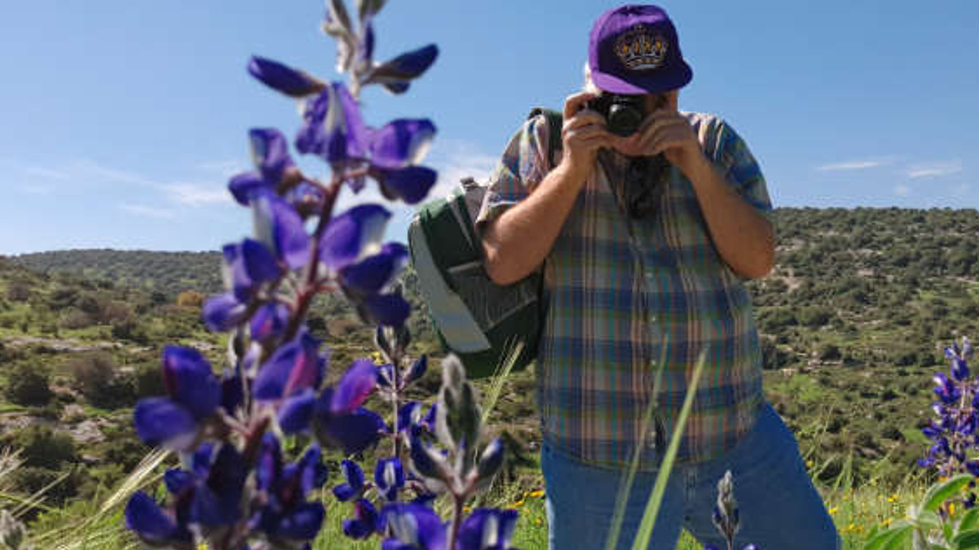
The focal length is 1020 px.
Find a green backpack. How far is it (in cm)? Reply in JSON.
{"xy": [469, 286], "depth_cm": 216.2}
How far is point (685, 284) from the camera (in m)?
2.177
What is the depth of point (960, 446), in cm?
243.3
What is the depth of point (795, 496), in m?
2.169
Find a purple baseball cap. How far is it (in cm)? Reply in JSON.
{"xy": [636, 51], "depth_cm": 206.4}
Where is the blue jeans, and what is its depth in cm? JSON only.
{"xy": [692, 505], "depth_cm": 215.8}
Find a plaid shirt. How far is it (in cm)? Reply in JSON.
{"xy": [640, 310], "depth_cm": 218.1}
